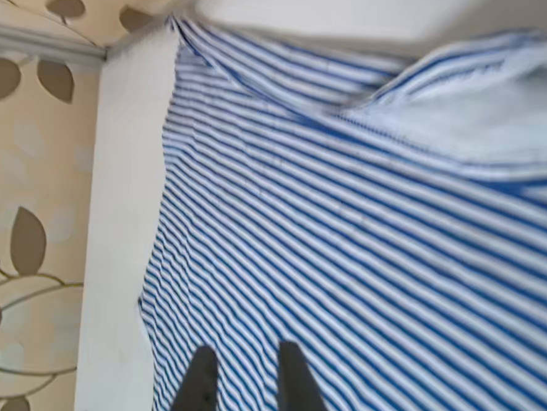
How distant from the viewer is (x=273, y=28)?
1.067ft

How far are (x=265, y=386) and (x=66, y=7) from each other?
0.535 metres

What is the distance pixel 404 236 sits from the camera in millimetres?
239

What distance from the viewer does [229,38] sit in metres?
0.371

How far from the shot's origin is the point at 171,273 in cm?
44.9

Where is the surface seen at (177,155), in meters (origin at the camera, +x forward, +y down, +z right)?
(0.444, -0.052, -0.104)

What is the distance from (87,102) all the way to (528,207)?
77.9cm

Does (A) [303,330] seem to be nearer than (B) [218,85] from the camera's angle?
Yes

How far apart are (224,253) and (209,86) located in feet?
0.498

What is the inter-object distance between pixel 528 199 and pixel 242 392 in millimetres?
249

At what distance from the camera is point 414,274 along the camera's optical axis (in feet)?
0.772

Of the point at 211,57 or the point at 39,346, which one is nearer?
the point at 211,57

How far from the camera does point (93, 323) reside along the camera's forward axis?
26.40 inches

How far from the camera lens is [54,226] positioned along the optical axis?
2.515 feet

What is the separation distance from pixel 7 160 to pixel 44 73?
0.163m

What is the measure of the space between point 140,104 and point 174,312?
0.266 m

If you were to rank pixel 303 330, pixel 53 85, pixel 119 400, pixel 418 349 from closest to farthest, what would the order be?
pixel 418 349
pixel 303 330
pixel 119 400
pixel 53 85

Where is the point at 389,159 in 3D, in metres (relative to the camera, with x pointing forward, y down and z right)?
(0.245, -0.027, 0.067)

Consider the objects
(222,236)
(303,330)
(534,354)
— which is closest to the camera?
(534,354)

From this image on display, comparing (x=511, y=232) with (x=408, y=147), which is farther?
(x=408, y=147)

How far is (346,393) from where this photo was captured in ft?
0.892

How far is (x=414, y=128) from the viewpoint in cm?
23.2

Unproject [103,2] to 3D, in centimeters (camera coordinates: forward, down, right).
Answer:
(52.9, -26.5, -23.7)
